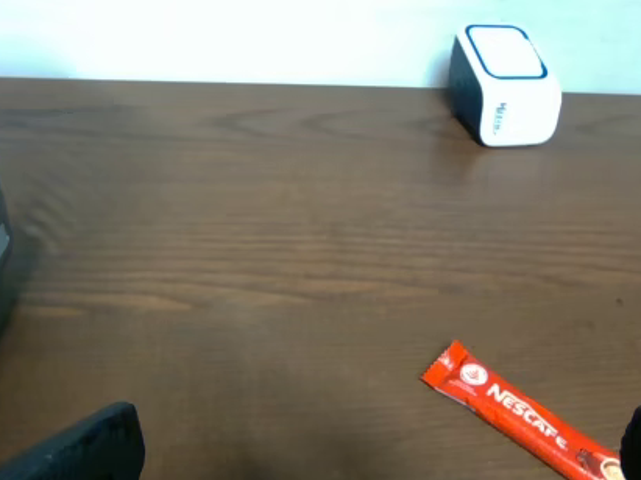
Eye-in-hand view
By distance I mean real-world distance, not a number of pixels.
**Measure how far the point at (590, 66) and the point at (588, 35) are from each other.**
0.041 meters.

**Measure how far the point at (565, 354) and the point at (479, 162) are from each other.**
0.231 meters.

**Measure how far the point at (585, 125) and the point at (198, 69) are from each other.**
0.445 meters.

